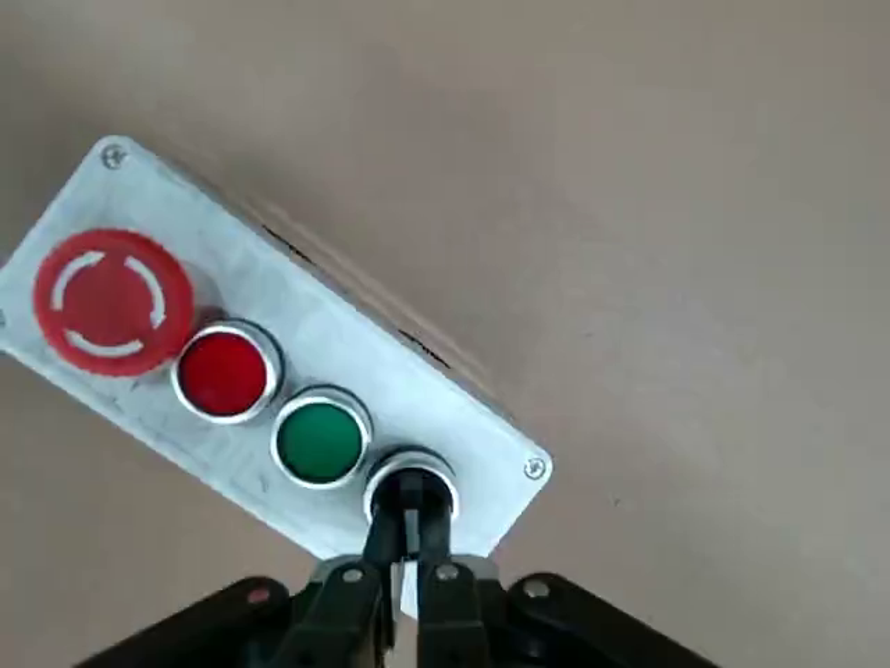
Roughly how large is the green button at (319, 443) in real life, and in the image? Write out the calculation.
Real span ≈ 2.4 cm
Edge pixels: (277, 443), (362, 443)
Span in the image = 362 - 277 = 85 px
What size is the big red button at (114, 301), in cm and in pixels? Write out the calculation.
Real span ≈ 3.8 cm
Edge pixels: (34, 301), (192, 301)
Span in the image = 192 - 34 = 158 px
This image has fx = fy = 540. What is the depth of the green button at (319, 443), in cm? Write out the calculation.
Distance = focal length * real span / span in the image = 540 * 2.4 / 85 = 15.2 cm
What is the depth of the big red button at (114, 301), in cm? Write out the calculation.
Distance = focal length * real span / span in the image = 540 * 3.8 / 158 = 13.0 cm
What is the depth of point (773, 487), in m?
0.257
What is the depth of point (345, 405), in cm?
15.3
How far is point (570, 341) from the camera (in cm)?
23.8
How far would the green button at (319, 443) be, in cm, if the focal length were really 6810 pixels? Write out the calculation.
Distance = focal length * real span / span in the image = 6810 * 2.4 / 85 = 192.3 cm
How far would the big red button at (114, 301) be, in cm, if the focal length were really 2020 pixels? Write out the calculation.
Distance = focal length * real span / span in the image = 2020 * 3.8 / 158 = 48.6 cm
